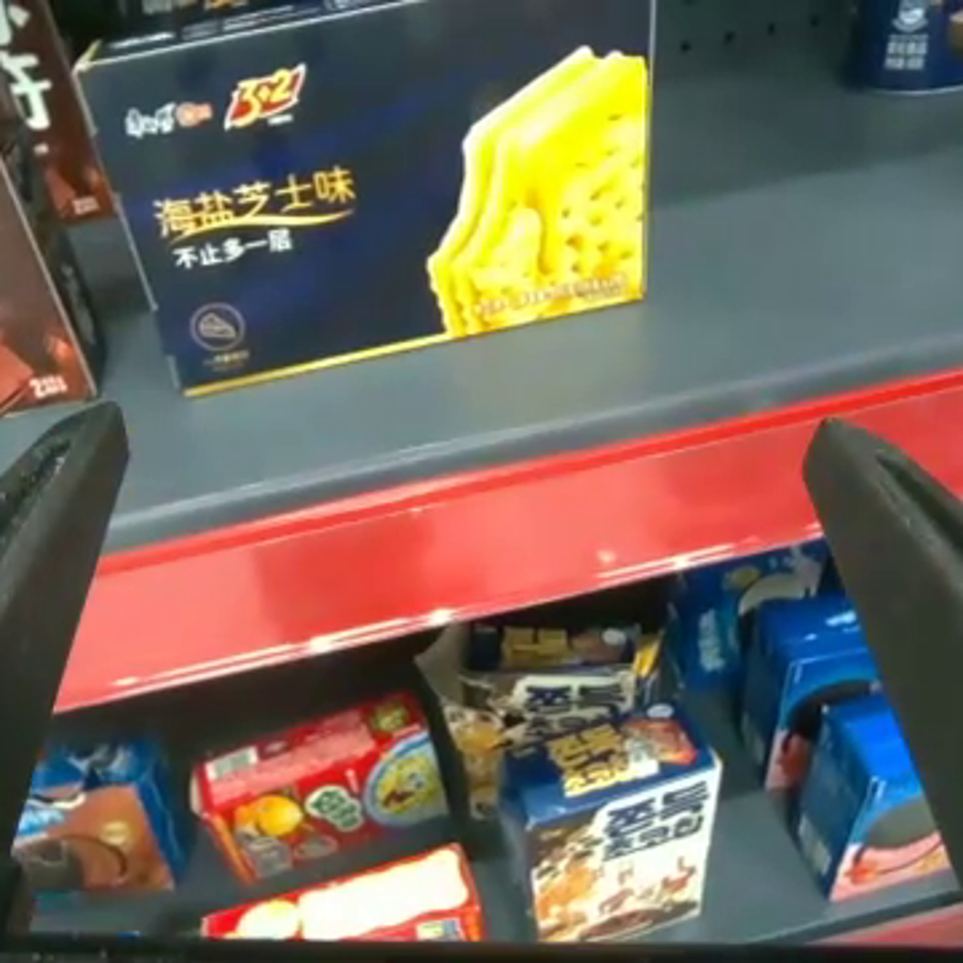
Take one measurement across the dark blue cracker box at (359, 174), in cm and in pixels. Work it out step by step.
Actual size ≈ 15.3 cm
Endpoints: (126, 224), (649, 113)
Apparent size = √((649 - 126)² + (224 - 113)²) = 535 px
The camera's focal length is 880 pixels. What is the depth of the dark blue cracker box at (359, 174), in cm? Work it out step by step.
Depth = focal length × actual size / apparent size = 880 × 15.3 / 535 = 25.2 cm
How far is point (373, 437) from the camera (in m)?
0.255
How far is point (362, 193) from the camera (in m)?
0.251
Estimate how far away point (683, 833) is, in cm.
53.4
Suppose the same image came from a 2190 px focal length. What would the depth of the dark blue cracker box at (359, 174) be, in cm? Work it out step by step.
Depth = focal length × actual size / apparent size = 2190 × 15.3 / 535 = 62.6 cm
